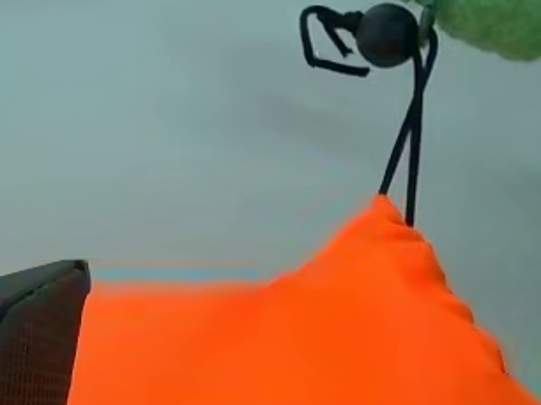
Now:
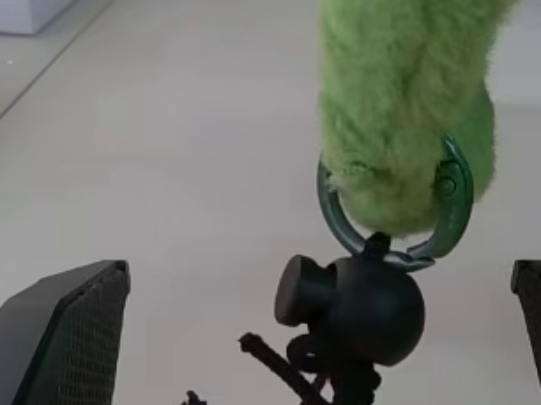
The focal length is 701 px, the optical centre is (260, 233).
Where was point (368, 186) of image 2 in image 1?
moved
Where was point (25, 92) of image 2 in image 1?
out of view
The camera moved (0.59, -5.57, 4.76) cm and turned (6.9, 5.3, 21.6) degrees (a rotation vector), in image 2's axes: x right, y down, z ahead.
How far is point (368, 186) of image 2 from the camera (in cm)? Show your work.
In image 1: it moved, so can't triangulate
Depth by eye ≈ 8.2 cm
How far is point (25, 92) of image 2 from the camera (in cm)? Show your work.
In image 1: out of view, so can't triangulate
Depth by eye ≈ 41.5 cm
